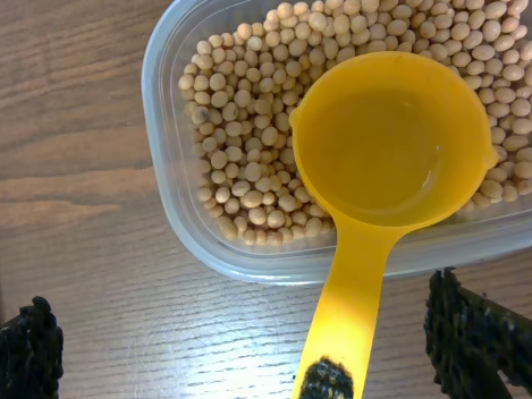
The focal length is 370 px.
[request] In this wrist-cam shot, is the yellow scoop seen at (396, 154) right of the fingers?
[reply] Yep
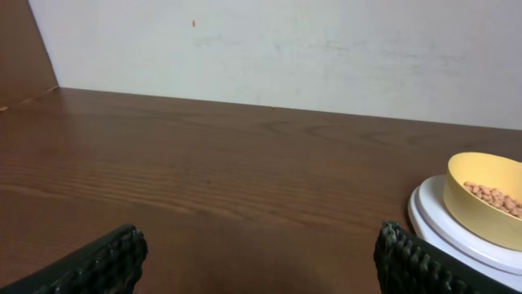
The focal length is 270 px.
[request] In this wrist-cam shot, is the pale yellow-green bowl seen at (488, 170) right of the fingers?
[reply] Yep
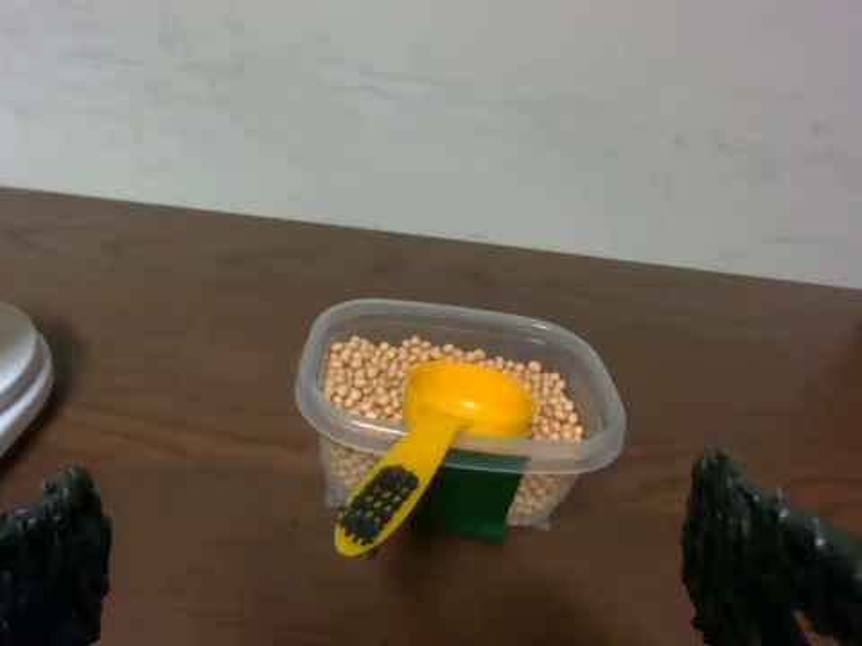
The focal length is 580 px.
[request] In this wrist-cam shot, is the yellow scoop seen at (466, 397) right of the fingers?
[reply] Yep
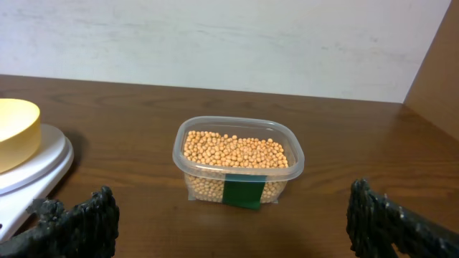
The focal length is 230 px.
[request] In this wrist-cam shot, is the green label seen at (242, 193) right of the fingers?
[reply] Yep
